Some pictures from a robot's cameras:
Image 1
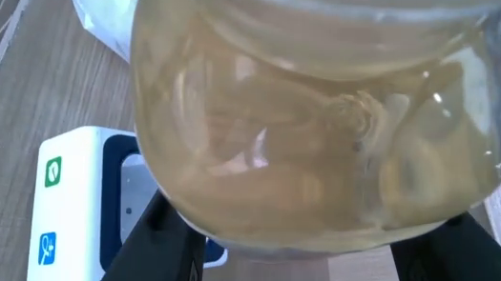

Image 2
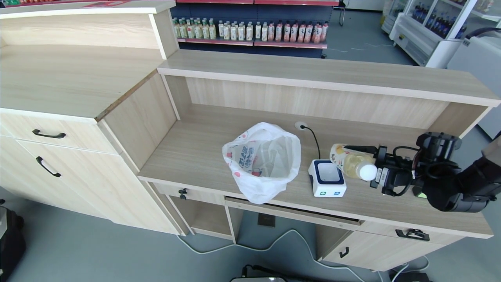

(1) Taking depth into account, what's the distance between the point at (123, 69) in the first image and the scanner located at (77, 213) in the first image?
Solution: About 6.2in
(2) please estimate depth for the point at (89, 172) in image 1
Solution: About 7.3in
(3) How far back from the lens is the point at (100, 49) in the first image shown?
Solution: About 11.0in
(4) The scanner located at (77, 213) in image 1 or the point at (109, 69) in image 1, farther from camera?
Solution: The point at (109, 69) in image 1
